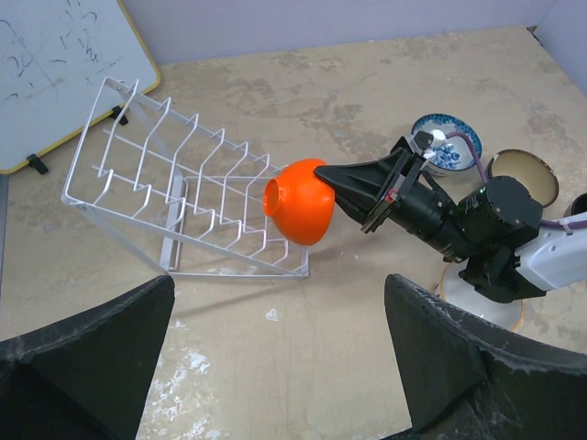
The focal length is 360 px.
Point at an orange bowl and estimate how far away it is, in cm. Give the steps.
Location: (298, 201)
Edges: (288, 166), (312, 244)
Span in pixels = sqrt((312 - 288)^2 + (244 - 166)^2) = 82 px
Actual span ≈ 9.7 cm
Distance from the camera = focal length * actual span / span in pixels = 360 * 9.7 / 82 = 42.6 cm
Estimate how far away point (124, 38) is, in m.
0.574
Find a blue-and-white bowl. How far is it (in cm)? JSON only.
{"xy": [453, 158], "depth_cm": 61.8}
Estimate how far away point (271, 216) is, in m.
0.433
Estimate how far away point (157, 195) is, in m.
0.549
